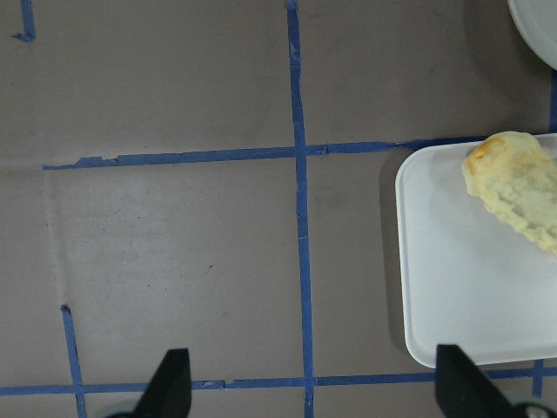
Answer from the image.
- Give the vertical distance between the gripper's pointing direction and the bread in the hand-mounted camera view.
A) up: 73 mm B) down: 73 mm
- A) up: 73 mm
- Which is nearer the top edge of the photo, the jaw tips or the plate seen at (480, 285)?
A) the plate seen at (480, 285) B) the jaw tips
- A) the plate seen at (480, 285)
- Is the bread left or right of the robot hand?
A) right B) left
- A) right
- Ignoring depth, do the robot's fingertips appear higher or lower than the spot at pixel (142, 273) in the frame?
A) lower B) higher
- A) lower
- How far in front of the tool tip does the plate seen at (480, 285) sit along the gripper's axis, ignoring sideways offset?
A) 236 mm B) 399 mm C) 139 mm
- A) 236 mm
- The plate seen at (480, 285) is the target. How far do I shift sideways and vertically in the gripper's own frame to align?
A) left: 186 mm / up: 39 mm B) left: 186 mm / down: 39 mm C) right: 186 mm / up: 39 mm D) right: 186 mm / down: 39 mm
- D) right: 186 mm / down: 39 mm
